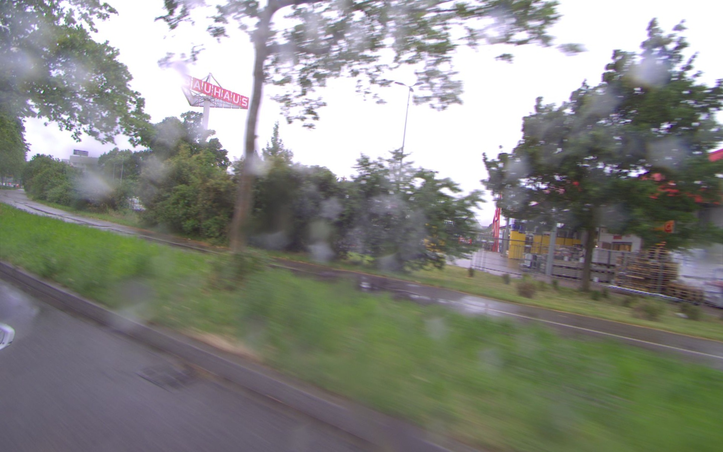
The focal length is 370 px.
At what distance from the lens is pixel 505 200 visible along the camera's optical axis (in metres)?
16.3

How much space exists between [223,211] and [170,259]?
778 centimetres

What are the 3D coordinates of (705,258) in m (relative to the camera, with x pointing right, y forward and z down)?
(19.55, 21.23, 1.22)

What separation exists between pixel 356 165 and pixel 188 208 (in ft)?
31.9

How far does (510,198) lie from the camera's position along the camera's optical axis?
16103 mm

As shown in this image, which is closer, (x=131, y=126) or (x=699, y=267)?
(x=131, y=126)

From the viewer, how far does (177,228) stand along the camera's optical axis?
18.0m

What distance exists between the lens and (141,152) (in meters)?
29.9

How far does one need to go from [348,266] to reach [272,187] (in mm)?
4735

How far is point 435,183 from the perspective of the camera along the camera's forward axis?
1215 centimetres

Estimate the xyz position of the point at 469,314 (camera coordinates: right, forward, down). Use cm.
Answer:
(180, 633, 128)

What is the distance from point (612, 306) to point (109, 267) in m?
15.2

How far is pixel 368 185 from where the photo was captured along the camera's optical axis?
42.2 ft

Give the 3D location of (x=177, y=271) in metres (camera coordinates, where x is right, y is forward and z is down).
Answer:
(-3.51, 7.02, 0.64)

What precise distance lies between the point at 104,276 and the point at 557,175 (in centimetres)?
1642

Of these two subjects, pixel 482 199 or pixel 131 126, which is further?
pixel 131 126

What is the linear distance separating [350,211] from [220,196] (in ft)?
20.6

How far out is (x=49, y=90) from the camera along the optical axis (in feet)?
45.9

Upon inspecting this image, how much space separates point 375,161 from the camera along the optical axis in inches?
486

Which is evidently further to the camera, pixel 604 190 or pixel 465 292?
pixel 604 190

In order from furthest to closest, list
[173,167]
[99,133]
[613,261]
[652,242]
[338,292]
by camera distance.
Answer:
[613,261], [173,167], [99,133], [652,242], [338,292]

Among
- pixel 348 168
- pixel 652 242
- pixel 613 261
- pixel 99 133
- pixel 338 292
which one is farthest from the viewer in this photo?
pixel 613 261

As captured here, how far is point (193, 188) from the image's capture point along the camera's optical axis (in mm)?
18235
